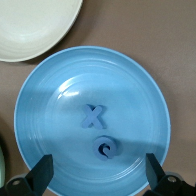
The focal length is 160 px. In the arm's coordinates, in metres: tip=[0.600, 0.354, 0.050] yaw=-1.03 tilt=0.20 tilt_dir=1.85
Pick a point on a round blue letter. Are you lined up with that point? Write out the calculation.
Round blue letter: at (105, 148)
Going straight down, the gripper lands at: (107, 142)
Offset right in the picture ≈ -0.002 m
Offset up in the picture ≈ -0.008 m
Picture right, in the arm's axes = (cos(yaw), sin(yaw)) = (cos(-1.03), sin(-1.03)) = (0.515, -0.857)
Picture up, in the arm's axes = (-sin(yaw), cos(yaw)) = (0.857, 0.515)
Move = offset right * picture right + offset up * picture up = -0.002 * (0.515, -0.857) + (-0.008) * (0.857, 0.515) = (-0.008, -0.002) m
Goal = tip + move = (0.600, 0.354) + (-0.008, -0.002) = (0.592, 0.352) m
Distance to move = sqrt((-0.008)^2 + (-0.002)^2) = 0.008 m
Lined up (within 0.02 m)? 0.008 < 0.02, so yes
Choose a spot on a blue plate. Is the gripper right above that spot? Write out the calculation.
Blue plate: at (40, 123)
Going straight down, the gripper lands at: (107, 142)
Offset right in the picture ≈ -0.094 m
Offset up in the picture ≈ 0.024 m
Picture right, in the arm's axes = (cos(yaw), sin(yaw)) = (cos(-1.03), sin(-1.03)) = (0.515, -0.857)
Picture up, in the arm's axes = (-sin(yaw), cos(yaw)) = (0.857, 0.515)
Move = offset right * picture right + offset up * picture up = -0.094 * (0.515, -0.857) + 0.024 * (0.857, 0.515) = (-0.028, 0.093) m
Goal = tip + move = (0.600, 0.354) + (-0.028, 0.093) = (0.572, 0.447) m
Distance to move = sqrt((-0.028)^2 + 0.093^2) = 0.097 m
Lined up (within 0.02 m)? 0.097 >= 0.02, so no
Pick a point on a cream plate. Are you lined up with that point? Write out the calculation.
Cream plate: at (23, 24)
Going straight down, the gripper lands at: (107, 142)
Offset right in the picture ≈ -0.116 m
Offset up in the picture ≈ 0.159 m
Picture right, in the arm's axes = (cos(yaw), sin(yaw)) = (cos(-1.03), sin(-1.03)) = (0.515, -0.857)
Picture up, in the arm's axes = (-sin(yaw), cos(yaw)) = (0.857, 0.515)
Move = offset right * picture right + offset up * picture up = -0.116 * (0.515, -0.857) + 0.159 * (0.857, 0.515) = (0.077, 0.181) m
Goal = tip + move = (0.600, 0.354) + (0.077, 0.181) = (0.677, 0.535) m
Distance to move = sqrt(0.077^2 + 0.181^2) = 0.197 m
Lined up (within 0.02 m)? 0.197 >= 0.02, so no
